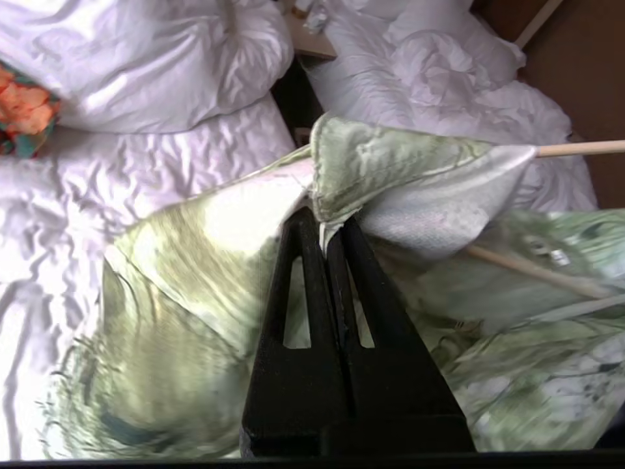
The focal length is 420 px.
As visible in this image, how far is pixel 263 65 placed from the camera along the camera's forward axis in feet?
3.56

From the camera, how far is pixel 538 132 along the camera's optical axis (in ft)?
4.72

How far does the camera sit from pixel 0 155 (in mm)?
704

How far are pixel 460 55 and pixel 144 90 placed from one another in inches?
52.04

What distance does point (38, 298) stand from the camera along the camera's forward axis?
2.015ft

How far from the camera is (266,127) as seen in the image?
1.11 meters

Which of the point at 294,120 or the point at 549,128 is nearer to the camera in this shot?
the point at 549,128

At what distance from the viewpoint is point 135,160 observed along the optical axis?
2.774 feet

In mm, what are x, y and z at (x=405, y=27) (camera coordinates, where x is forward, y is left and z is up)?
(1818, -394, 886)

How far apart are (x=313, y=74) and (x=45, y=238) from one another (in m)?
1.43

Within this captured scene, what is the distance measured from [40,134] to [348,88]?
47.38 inches

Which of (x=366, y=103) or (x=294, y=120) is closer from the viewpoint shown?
(x=366, y=103)

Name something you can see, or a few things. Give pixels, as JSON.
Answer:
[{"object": "shirt", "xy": [176, 312]}]

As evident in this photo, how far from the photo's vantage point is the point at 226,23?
0.98 metres

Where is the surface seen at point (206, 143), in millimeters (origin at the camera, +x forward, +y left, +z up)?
(969, 252, 215)

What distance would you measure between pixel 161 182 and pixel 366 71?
41.99 inches

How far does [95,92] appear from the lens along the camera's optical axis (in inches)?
30.17

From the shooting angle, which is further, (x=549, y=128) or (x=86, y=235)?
(x=549, y=128)
